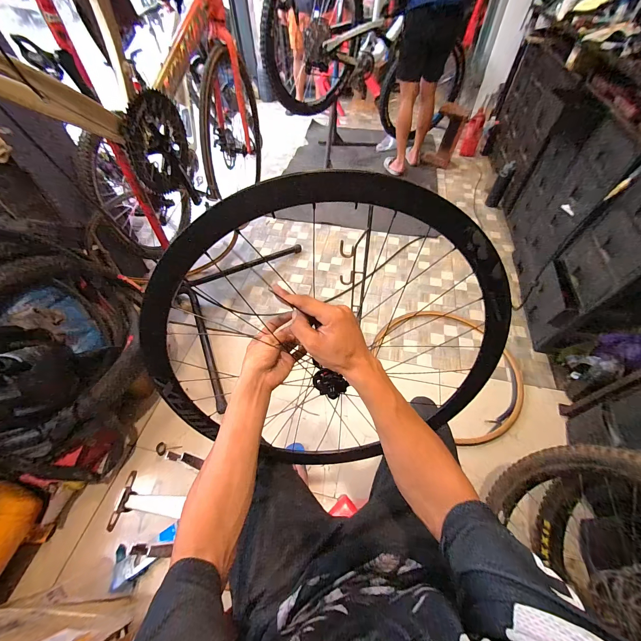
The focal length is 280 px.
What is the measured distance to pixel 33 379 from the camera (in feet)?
2.652

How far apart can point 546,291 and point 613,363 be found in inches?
15.15

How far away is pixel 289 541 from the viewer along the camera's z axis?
0.512m

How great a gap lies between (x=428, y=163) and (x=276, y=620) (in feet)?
9.323

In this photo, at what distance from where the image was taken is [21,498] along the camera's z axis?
0.815 meters

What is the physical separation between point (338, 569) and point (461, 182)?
102.63 inches

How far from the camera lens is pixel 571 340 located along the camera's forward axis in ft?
3.981

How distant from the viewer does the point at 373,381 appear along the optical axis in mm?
369

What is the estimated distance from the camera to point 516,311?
1.462 meters

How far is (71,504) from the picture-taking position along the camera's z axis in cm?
98.3

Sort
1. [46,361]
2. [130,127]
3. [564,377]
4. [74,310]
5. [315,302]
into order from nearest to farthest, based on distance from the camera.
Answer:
1. [315,302]
2. [130,127]
3. [46,361]
4. [74,310]
5. [564,377]

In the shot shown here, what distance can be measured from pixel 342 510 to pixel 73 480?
96.1 centimetres

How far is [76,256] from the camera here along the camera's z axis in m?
1.056

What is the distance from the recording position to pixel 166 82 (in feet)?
2.530

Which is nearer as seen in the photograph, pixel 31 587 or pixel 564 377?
pixel 31 587

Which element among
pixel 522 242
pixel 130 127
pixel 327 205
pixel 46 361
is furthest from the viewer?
pixel 327 205

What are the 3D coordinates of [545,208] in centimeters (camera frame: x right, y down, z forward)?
(118.1, -58.5, 148.4)

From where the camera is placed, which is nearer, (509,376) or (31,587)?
(31,587)

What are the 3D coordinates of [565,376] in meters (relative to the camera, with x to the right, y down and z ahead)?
(1.089, 0.250, 1.259)

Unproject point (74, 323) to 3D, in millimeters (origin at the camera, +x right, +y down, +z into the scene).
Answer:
(-856, 12, 987)

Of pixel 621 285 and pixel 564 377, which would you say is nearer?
pixel 621 285

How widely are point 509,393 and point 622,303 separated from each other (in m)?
0.504

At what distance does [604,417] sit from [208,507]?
4.120 ft
